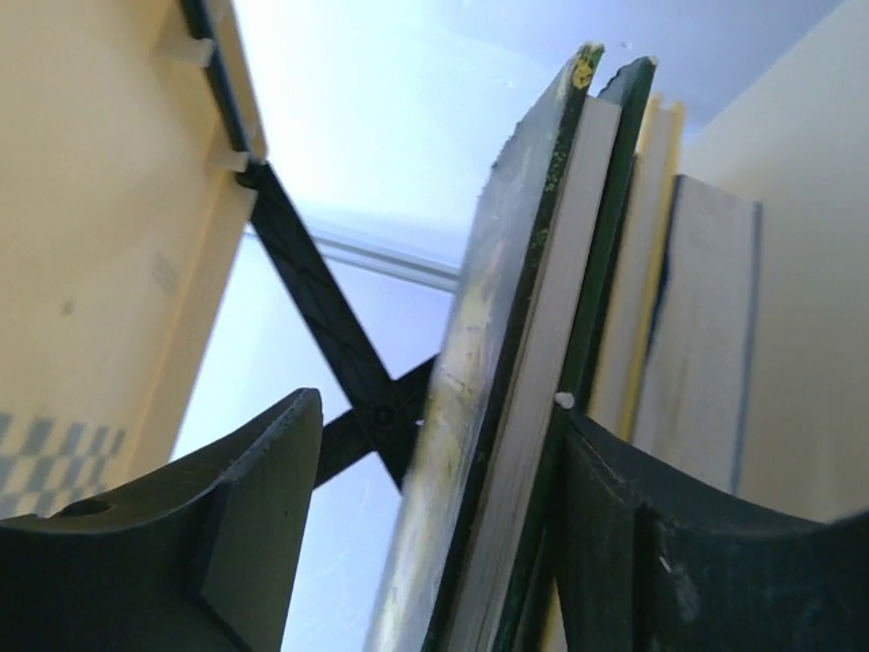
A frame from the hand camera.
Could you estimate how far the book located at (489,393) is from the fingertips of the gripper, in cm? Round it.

3 cm.

